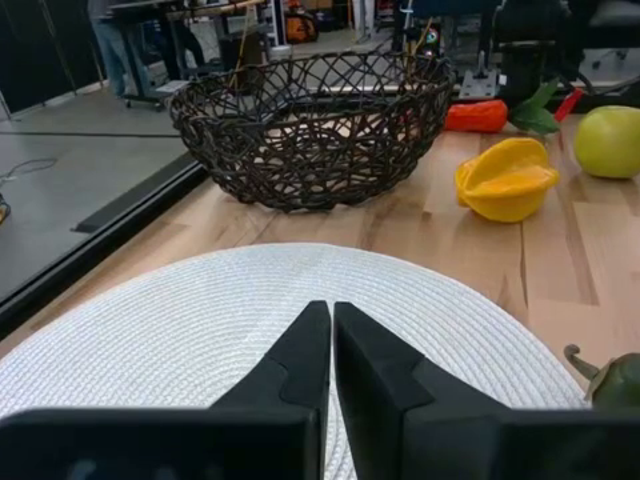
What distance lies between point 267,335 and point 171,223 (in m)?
0.223

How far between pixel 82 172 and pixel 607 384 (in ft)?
12.173

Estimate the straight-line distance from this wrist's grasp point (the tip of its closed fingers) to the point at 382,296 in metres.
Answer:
0.234

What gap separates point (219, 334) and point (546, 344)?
223mm

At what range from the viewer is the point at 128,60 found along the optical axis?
455.9cm

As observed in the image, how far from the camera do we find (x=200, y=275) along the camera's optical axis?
37.6 cm

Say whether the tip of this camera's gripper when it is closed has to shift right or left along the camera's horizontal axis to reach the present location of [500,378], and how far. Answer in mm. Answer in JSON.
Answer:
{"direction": "right", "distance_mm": 107}

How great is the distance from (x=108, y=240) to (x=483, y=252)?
35.7 centimetres

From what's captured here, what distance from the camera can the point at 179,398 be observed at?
0.265m

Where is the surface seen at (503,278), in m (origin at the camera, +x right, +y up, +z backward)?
(0.144, -0.030, -0.351)

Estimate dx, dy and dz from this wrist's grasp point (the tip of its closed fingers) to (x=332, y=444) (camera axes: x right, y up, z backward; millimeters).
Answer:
(4, -90, -123)

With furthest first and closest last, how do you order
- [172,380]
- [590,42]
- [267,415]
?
[590,42], [172,380], [267,415]

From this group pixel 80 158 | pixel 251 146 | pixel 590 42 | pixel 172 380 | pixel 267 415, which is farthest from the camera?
pixel 80 158

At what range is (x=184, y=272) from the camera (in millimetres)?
382

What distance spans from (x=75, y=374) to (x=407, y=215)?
12.76 inches

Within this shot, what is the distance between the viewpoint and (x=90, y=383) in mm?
279

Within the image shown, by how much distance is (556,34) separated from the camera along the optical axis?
0.595 m

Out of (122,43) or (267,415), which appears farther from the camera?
(122,43)

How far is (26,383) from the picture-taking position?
28.1 centimetres

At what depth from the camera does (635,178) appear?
471 millimetres

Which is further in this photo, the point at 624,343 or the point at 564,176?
the point at 564,176

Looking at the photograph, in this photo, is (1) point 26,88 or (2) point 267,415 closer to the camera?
(2) point 267,415

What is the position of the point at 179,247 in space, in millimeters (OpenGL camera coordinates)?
(-142, -7, -425)

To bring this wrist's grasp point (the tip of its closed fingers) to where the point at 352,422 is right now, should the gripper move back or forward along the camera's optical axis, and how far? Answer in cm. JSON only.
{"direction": "back", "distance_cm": 2.5}

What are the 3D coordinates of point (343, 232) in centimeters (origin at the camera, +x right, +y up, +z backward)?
(2.2, 0.7, -42.6)

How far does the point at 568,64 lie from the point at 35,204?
10.440 feet

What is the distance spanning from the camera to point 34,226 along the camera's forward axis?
101.11 inches
